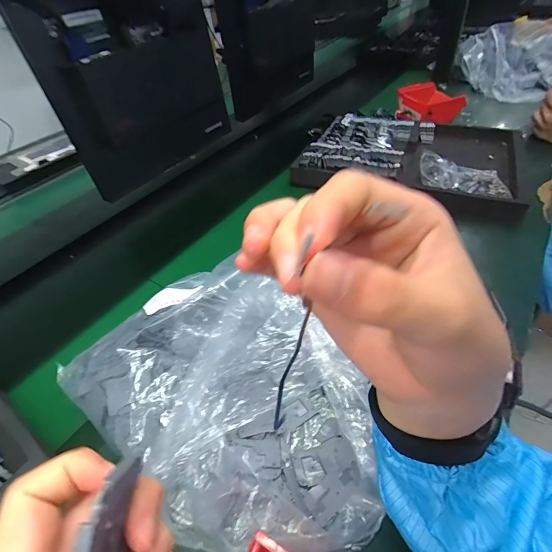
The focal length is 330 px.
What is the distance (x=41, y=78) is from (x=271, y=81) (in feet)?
2.069

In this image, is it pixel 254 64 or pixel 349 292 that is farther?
pixel 254 64

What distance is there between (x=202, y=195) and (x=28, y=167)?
450 millimetres

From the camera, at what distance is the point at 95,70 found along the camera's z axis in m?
0.523

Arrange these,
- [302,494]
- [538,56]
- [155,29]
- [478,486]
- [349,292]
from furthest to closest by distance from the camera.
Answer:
[538,56]
[155,29]
[302,494]
[478,486]
[349,292]

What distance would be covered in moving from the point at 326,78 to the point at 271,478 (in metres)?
1.800

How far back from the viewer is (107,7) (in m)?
0.518

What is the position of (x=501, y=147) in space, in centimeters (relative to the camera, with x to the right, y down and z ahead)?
(42.4, -24.1, 61.8)

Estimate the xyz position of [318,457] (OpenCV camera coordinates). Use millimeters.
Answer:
(43, 182, 331)

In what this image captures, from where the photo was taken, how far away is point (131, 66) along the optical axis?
57.6 centimetres

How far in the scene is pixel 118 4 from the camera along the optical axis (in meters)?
0.516

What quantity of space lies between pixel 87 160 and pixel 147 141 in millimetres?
123

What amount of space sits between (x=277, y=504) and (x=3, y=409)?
315 mm

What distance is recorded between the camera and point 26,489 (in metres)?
0.116

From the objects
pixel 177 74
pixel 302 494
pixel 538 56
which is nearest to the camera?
pixel 302 494

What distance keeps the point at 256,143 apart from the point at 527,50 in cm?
70.1

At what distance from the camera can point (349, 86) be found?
1.299 meters

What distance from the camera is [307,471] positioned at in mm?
323

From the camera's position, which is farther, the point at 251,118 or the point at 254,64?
the point at 251,118

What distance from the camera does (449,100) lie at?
2.394 ft

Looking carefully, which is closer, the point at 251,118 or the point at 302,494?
the point at 302,494

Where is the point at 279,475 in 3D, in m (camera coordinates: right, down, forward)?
(0.003, 0.191, 0.316)

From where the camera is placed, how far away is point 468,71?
895 mm
